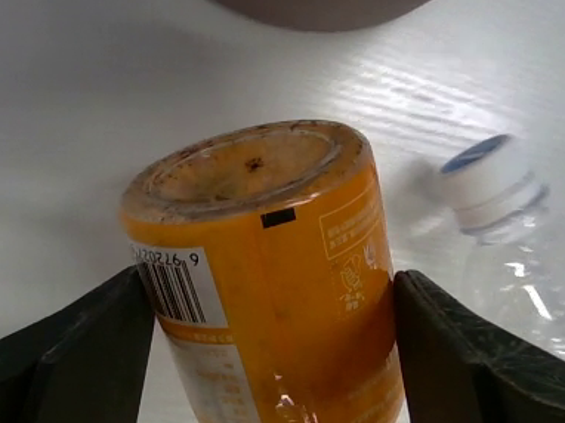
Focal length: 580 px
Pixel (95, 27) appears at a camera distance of 200 mm.
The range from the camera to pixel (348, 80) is 220 mm.
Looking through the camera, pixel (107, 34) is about 201 mm away.
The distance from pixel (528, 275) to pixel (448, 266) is 37 mm.
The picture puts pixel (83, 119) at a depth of 200 mm.
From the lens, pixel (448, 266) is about 230 mm away.
